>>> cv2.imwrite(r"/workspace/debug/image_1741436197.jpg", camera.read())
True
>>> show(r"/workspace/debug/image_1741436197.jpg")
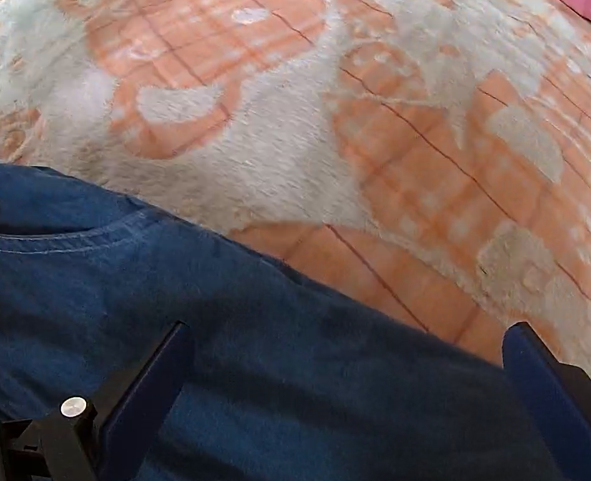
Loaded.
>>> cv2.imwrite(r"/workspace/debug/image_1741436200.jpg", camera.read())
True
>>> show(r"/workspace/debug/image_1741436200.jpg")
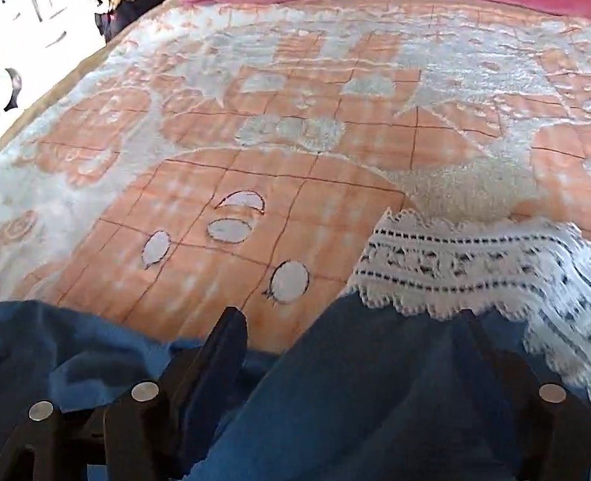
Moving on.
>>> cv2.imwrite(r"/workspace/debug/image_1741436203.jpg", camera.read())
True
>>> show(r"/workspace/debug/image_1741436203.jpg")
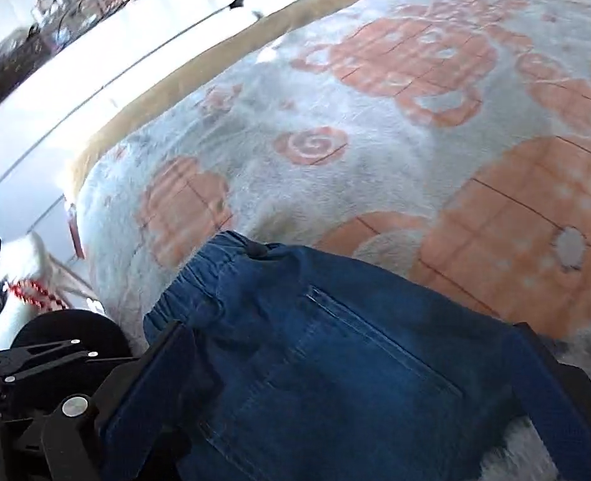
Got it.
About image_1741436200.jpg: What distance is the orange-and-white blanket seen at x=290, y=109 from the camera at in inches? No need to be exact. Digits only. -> 14
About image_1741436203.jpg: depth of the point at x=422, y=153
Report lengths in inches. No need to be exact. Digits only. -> 11
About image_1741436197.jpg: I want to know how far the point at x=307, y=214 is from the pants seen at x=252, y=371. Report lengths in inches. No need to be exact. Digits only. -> 3
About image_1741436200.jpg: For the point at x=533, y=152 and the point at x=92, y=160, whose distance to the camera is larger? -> point at x=92, y=160
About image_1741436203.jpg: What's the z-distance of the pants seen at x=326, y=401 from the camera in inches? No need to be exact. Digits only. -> 7
